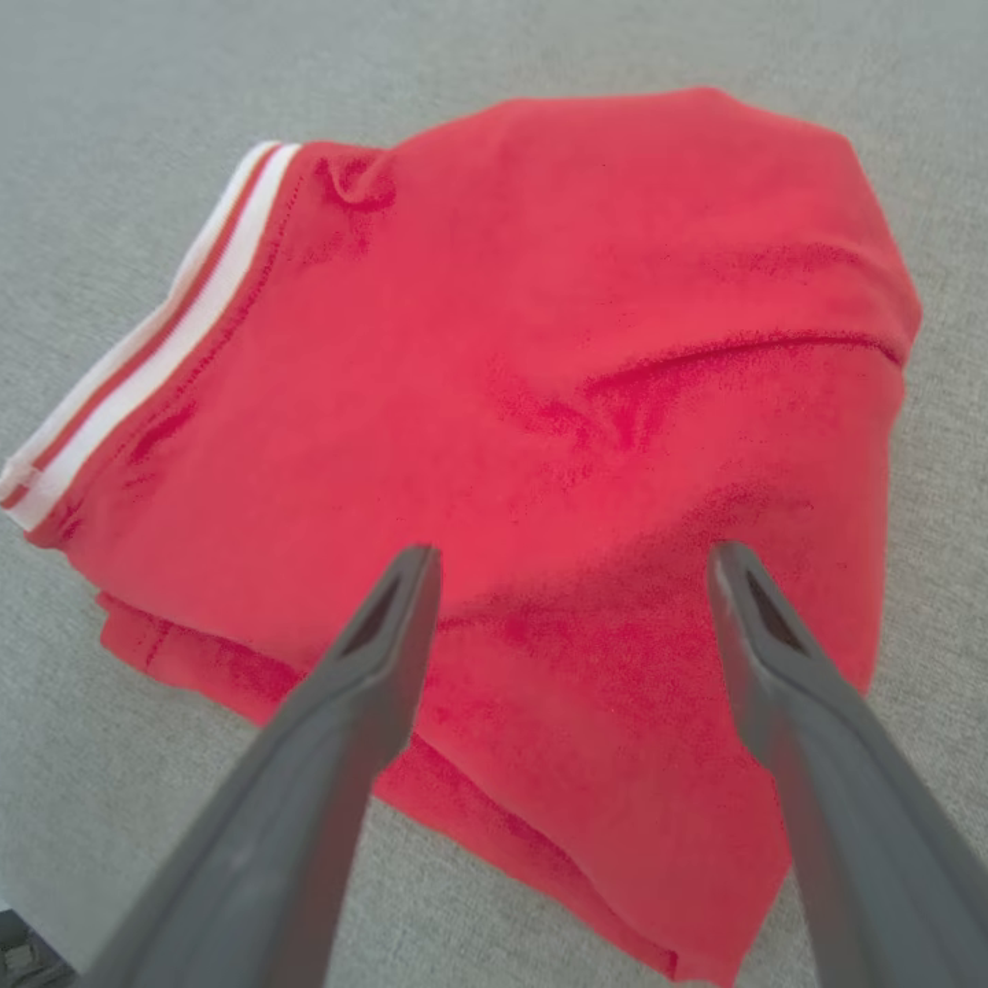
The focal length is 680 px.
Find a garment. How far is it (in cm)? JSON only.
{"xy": [567, 398], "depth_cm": 15.1}
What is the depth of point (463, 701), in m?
0.16
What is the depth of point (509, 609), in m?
0.16
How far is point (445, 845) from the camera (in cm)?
17.4
